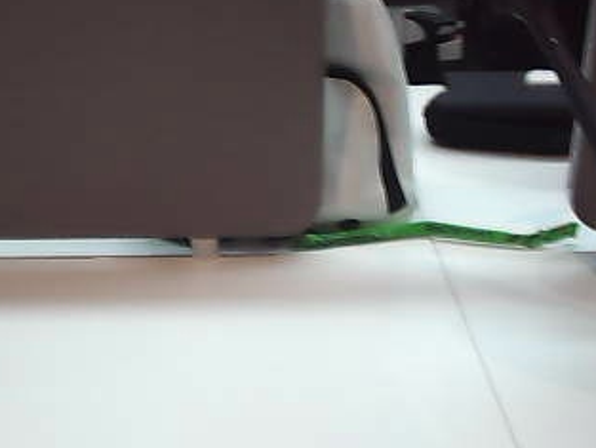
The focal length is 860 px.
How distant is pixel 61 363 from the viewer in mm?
576

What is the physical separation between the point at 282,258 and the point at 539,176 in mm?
359

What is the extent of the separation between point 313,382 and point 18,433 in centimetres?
18.7

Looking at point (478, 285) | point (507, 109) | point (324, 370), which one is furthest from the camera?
point (507, 109)

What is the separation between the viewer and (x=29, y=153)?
709 mm

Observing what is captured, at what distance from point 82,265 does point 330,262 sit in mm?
215

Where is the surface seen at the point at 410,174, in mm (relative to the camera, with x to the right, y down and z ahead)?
(103, -45, 823)

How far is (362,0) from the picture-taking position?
0.766 m

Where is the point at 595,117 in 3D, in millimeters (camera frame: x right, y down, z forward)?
(210, -75, 650)

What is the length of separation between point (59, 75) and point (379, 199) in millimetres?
301

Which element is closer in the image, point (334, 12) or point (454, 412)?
point (454, 412)

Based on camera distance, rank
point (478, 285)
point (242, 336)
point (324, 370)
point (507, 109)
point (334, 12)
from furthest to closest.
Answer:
1. point (507, 109)
2. point (334, 12)
3. point (478, 285)
4. point (242, 336)
5. point (324, 370)

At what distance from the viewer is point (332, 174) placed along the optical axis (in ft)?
2.546

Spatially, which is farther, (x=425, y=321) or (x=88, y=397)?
(x=425, y=321)

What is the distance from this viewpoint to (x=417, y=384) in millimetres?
552

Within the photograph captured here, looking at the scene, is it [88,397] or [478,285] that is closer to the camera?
[88,397]

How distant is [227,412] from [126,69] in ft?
0.997

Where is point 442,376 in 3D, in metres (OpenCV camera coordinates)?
(0.093, 0.098, 0.563)

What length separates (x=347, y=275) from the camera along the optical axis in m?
0.717

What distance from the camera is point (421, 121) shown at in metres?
1.184

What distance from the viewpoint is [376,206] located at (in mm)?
797

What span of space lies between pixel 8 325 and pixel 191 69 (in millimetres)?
243

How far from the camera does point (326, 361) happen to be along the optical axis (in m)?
0.579
